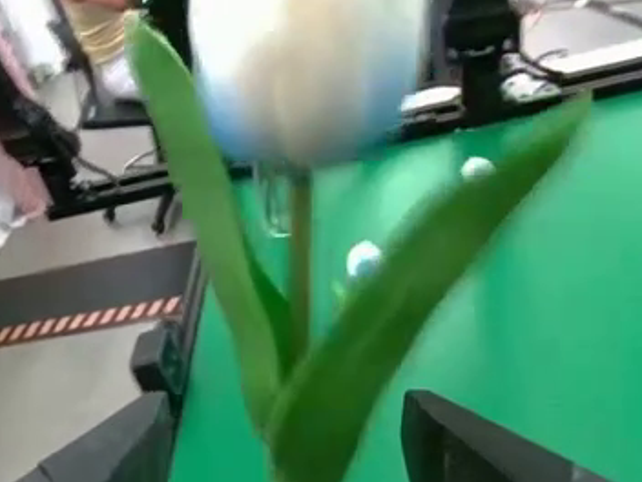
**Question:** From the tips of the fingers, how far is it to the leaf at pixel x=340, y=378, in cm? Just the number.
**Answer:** 1.1

